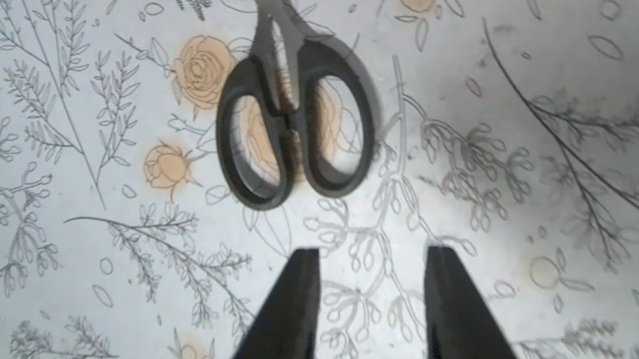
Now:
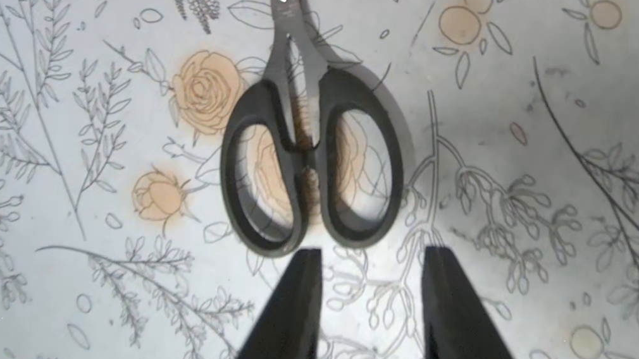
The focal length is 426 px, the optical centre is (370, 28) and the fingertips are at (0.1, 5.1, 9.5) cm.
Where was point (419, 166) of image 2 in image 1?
[388, 123]
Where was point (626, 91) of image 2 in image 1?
[566, 42]
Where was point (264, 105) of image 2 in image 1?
[251, 77]
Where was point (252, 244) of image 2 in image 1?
[246, 202]
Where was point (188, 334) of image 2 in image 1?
[196, 287]
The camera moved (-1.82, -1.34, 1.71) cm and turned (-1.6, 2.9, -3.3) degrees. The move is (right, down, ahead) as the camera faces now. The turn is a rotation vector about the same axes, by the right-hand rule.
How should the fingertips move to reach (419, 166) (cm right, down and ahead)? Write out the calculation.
In image 1: (388, 123)
Lens distortion: small
With the camera's turn undone = (388, 123) rotated by (1.6, -2.9, 3.3) degrees = (361, 111)
Disparity in x = 361 − 419 = -58 px
Pixels from centre = 361 − 370 = -9 px
Depth = (focal length × move right − pixels from centre × move ahead) / disparity = (426 × (-1.82) − (-9) × 1.71) / (-58) = (-775.32 − (-15.39)) / (-58) = -759.93 / (-58) = 13.1 cm
Right of the camera ≈ 1.5 cm
Down from the camera ≈ 4.0 cm
From the fingertips = (right, down, depth) − fingertips = (1.5, 4.0, 13.1) − (0.1, 5.1, 9.5) = (1.4, -1.1, 3.6) cm
Between the fingers? no
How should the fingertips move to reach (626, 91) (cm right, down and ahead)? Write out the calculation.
In image 1: (566, 42)
Lens distortion: small
With the camera's turn undone = (566, 42) rotated by (1.6, -2.9, 3.3) degrees = (540, 40)
Disparity in x = 540 − 626 = -86 px
Pixels from centre = 540 − 370 = 170 px
Depth = (focal length × move right − pixels from centre × move ahead) / disparity = (426 × (-1.82) − 170 × 1.71) / (-86) = (-775.32 − 290.7) / (-86) = -1066.02 / (-86) = 12.4 cm
Right of the camera = (x − centre x) × depth / focal length = (626 − 370) × 12.4 / 426 = 7.5 cm
Down from the camera = (y − centre y) × depth / focal length = (91 − 28) × 12.4 / 426 = 1.8 cm
From the fingertips = (right, down, depth) − fingertips = (7.5, 1.8, 12.4) − (0.1, 5.1, 9.5) = (7.4, -3.3, 2.9) cm
Between the fingers? no
